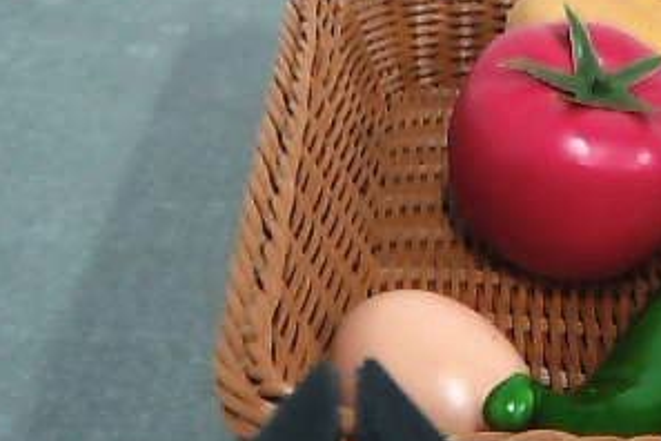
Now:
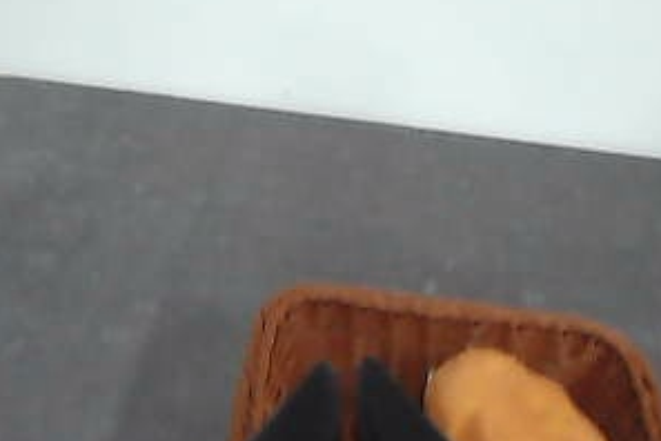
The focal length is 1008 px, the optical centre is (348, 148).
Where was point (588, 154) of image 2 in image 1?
out of view
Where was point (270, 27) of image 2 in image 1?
out of view
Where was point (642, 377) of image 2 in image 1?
out of view
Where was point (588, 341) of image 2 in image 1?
out of view
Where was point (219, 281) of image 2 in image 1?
[254, 7]
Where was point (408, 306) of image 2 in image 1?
out of view
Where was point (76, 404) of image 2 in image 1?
[101, 101]
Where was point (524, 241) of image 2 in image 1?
out of view
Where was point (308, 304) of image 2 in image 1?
out of view
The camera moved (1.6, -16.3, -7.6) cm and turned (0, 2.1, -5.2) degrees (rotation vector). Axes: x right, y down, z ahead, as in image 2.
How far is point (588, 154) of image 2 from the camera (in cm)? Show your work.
In image 1: out of view, so can't triangulate
Depth ~ 81.6 cm
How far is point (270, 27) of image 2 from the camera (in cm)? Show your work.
In image 1: out of view, so can't triangulate
Depth ~ 77.2 cm
